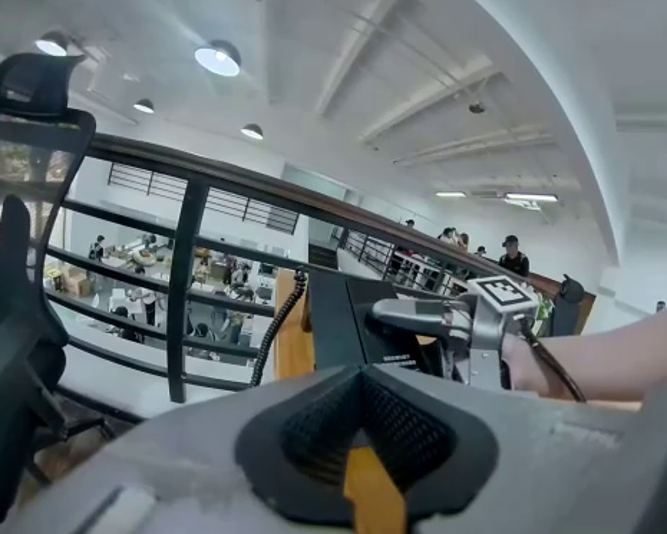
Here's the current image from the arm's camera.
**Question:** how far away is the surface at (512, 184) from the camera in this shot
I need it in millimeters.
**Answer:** 3721 millimeters.

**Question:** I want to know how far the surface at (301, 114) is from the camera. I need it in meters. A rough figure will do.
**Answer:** 4.51 meters.

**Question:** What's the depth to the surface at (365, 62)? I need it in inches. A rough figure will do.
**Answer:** 103 inches.

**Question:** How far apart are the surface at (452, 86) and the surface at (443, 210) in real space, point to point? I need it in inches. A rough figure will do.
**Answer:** 147 inches.

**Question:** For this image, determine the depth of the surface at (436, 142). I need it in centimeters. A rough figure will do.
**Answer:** 393 centimeters.

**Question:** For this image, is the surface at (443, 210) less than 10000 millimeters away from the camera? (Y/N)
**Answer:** Y.

